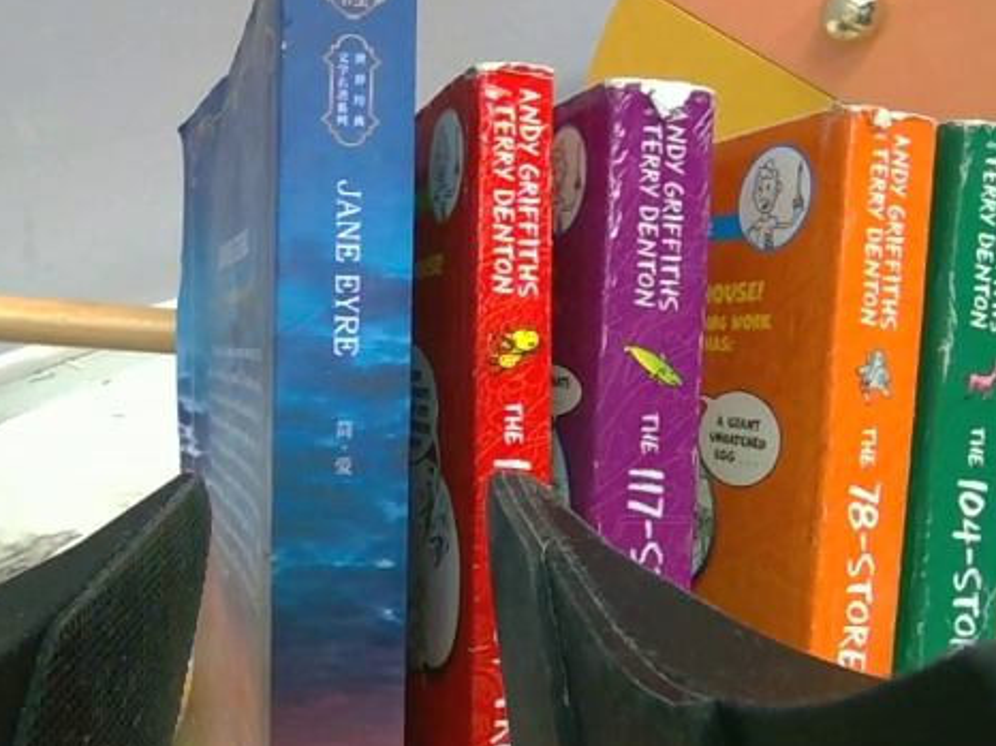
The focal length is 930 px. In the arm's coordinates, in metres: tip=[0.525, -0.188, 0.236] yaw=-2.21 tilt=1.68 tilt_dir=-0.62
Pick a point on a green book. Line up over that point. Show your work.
Green book: at (990, 152)
Where the gripper would land: (339, 528)
Offset right in the image ≈ 0.127 m
Offset up in the image ≈ 0.073 m
Image right, in the arm's axes = (cos(yaw), sin(yaw)) = (cos(-2.21), sin(-2.21)) = (-0.597, -0.803)
Image up, in the arm's axes = (-sin(yaw), cos(yaw)) = (0.803, -0.597)
Move = offset right · image right + offset up · image up = 0.127 · (-0.597, -0.803) + 0.073 · (0.803, -0.597) = (-0.017, -0.146) m
Goal = tip + move = (0.525, -0.188) + (-0.017, -0.146) = (0.508, -0.334) m
Length of the move = √((-0.017)² + (-0.146)²) = 0.147 m
Lined up already (within 0.02 m)? 0.147 ≥ 0.02, so no
